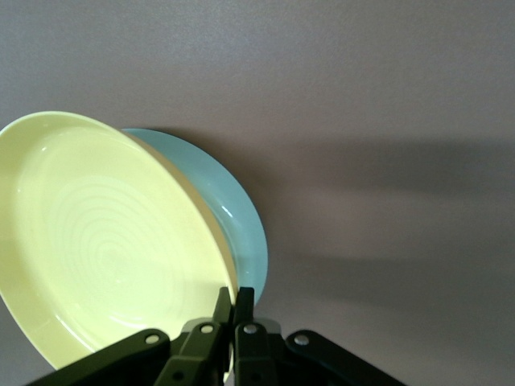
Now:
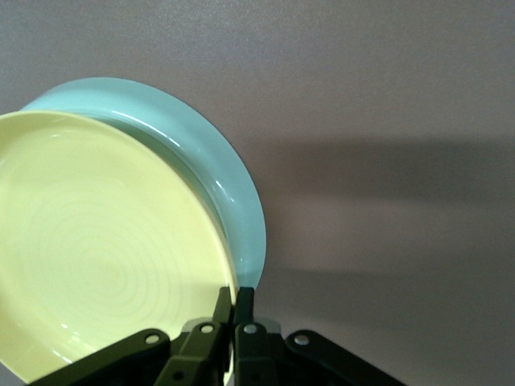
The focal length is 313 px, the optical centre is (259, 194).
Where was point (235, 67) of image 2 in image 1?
[244, 125]
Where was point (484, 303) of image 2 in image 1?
[444, 313]
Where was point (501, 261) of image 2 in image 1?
[456, 280]
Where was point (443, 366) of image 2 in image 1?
[413, 364]
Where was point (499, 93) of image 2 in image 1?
[449, 152]
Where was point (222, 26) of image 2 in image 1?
[234, 94]
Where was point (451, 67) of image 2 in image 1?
[412, 132]
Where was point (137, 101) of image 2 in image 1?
[164, 149]
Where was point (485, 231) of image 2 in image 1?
[443, 256]
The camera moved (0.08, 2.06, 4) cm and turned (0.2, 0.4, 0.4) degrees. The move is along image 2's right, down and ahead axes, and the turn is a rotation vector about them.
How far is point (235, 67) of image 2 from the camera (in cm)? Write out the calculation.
Match in image 1: (244, 125)
Lens distortion: small
With the camera's turn undone = (244, 125) rotated by (-0.2, -0.4, -0.4) degrees = (241, 126)
Parallax in y = 126 - 67 = 59 px
Pixels from centre = 126 - 194 = -68 px
Depth = (focal length × move down - pixels from centre × move ahead) / parallax = (313 × 2.06 - (-68) × 4) / 59 = (644.78 - (-272)) / 59 = 916.78 / 59 = 15.5 cm
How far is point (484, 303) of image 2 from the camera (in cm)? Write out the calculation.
Match in image 1: (444, 313)
Lens distortion: small
With the camera's turn undone = (444, 313) rotated by (-0.2, -0.4, -0.4) degrees = (442, 312)
Parallax in x = 442 - 484 = -42 px
Pixels from centre = 442 - 259 = 183 px
Depth = (focal length × move right - pixels from centre × move ahead) / parallax = (313 × 0.08 - 183 × 4) / (-42) = (25.04 - 732) / (-42) = -706.96 / (-42) = 16.8 cm
